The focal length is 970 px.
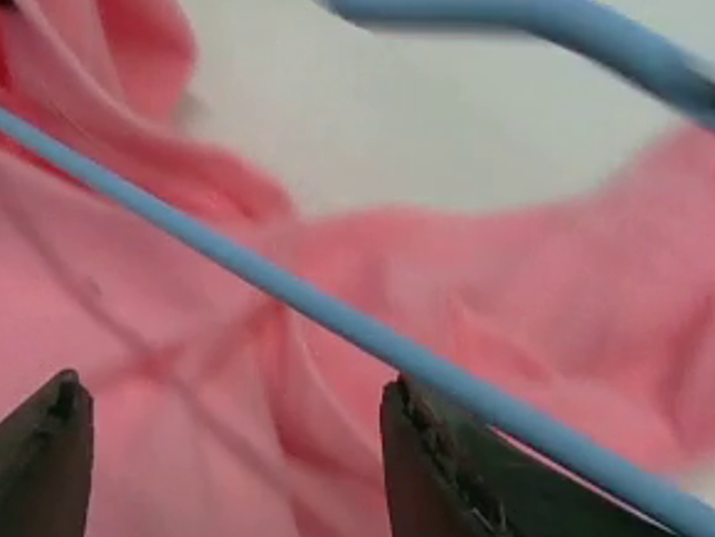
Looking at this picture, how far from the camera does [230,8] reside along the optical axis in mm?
343

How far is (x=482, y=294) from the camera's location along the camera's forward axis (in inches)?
9.78

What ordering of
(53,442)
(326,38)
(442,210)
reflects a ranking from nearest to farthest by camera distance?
(53,442)
(442,210)
(326,38)

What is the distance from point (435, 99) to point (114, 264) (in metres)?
0.12

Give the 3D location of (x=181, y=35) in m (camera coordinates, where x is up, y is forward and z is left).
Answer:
(0.074, 0.300, 0.056)

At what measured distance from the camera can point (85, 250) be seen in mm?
240

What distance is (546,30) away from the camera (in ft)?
1.01

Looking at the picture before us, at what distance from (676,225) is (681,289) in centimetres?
1.7

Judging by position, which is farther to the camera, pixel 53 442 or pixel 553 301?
pixel 553 301

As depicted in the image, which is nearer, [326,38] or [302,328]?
[302,328]

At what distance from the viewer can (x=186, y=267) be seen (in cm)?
24.0

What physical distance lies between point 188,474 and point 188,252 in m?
0.06

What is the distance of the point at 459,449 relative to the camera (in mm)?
110

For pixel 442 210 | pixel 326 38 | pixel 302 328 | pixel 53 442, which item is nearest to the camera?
pixel 53 442

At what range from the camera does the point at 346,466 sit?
227mm

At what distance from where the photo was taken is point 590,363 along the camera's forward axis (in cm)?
24.3

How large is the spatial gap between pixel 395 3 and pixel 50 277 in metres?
0.15

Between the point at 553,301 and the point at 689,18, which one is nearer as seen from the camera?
the point at 553,301

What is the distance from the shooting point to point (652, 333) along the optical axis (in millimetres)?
244

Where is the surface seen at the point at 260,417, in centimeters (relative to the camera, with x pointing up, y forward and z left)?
(-3.4, 22.3, 2.3)

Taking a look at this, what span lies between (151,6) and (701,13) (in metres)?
0.17

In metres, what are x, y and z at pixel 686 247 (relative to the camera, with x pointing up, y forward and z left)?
(0.005, 0.249, -0.080)

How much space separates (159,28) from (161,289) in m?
0.10
